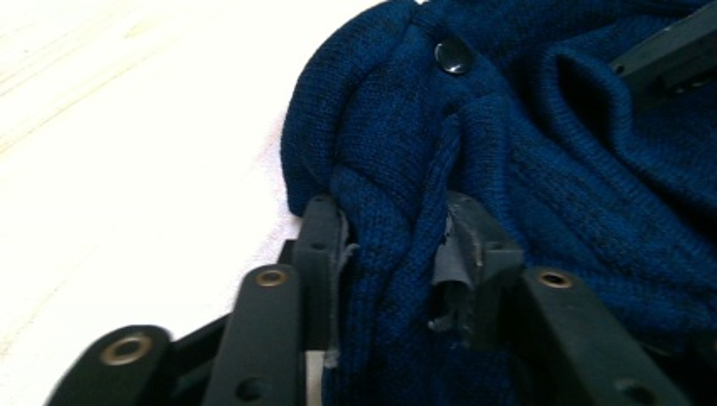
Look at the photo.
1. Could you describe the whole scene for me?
A bunched-up piece of dark blue knitted fabric lies on a pale surface with faint wood-like streaks. Two black gripper fingers with worn grey pads reach in from the bottom, with a fold of the fabric between them. Another dark piece with small metal fittings shows at the upper right.
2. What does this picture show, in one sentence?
It shows a black two-fingered gripper around a fold of dark blue knitted cloth on a pale surface.
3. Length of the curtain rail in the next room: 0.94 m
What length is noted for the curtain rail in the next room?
0.94 m
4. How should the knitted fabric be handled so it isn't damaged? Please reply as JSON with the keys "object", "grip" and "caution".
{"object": "blue knitted fabric", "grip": "pinch a thick fold gently between both fingers", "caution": "lift slowly and avoid snagging or stretching the knit"}
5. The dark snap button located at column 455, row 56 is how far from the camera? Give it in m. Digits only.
0.100
